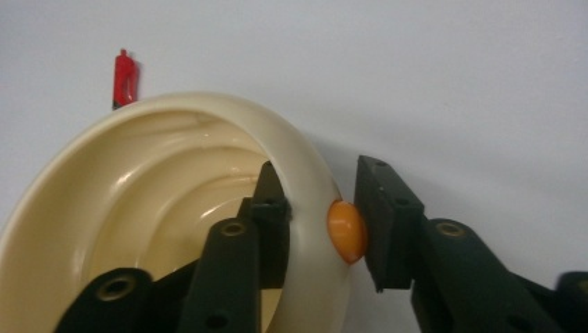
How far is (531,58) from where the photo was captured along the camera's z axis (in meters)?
0.183

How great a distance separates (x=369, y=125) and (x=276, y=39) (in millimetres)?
100

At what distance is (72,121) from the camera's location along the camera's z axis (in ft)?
0.749

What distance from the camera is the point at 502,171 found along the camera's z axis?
0.528ft

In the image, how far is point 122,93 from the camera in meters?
0.220

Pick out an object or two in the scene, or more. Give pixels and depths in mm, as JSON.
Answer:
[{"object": "cup", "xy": [139, 208], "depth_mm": 110}]

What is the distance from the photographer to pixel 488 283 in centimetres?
5.2

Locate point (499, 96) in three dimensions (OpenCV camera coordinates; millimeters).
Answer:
(122, -41, 177)

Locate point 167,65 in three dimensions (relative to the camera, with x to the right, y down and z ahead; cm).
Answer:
(-9.8, -7.8, 23.4)

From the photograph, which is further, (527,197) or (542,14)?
(542,14)

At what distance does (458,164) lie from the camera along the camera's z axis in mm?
166

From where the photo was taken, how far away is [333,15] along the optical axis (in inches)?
8.79

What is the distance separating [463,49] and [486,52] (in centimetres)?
1.3

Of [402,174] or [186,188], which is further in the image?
[402,174]

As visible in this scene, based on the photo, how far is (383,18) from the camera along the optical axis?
0.704 ft

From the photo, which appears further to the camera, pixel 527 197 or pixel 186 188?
pixel 527 197

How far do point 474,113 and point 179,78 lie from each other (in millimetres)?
202

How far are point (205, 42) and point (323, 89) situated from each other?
0.106 m
